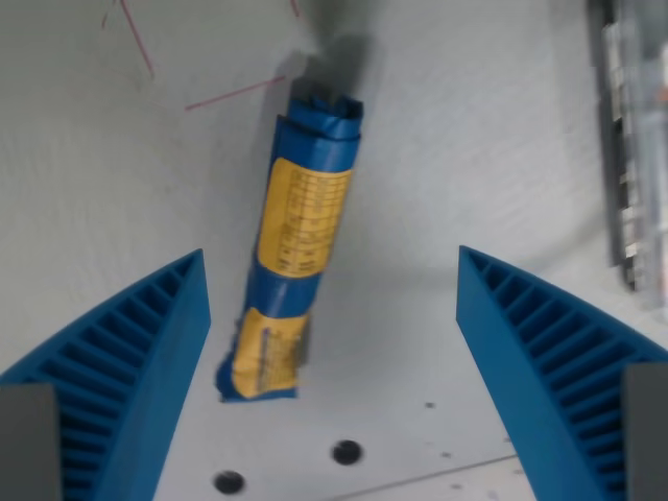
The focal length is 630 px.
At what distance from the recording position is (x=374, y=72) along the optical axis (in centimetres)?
26.6

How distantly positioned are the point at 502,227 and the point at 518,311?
0.180 metres

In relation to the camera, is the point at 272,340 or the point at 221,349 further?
the point at 221,349

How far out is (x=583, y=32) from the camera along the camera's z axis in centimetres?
26.1

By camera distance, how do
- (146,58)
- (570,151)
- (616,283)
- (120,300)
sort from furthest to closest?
1. (616,283)
2. (570,151)
3. (146,58)
4. (120,300)

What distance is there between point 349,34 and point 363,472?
24.2 cm

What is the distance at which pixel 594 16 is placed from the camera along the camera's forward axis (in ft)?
0.847

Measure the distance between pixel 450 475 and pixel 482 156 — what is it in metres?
0.194

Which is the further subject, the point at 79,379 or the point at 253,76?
the point at 253,76

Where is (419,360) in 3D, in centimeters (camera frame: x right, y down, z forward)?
(4.3, 5.5, 33.4)

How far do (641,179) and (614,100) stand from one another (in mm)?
36

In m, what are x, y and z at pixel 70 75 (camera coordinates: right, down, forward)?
(-0.111, -0.075, 0.264)

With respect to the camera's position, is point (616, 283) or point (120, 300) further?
point (616, 283)

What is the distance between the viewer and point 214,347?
1.066ft

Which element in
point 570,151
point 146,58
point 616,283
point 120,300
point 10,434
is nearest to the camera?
point 10,434

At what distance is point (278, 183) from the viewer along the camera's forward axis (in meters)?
0.256

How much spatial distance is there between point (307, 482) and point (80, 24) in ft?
0.876

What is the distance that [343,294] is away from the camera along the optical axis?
31.4 centimetres

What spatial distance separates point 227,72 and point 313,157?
0.057 metres

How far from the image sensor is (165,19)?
25.5cm

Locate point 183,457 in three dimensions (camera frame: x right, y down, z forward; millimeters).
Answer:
(-87, 113, 359)

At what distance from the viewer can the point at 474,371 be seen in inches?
13.24

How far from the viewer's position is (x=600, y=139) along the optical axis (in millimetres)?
281
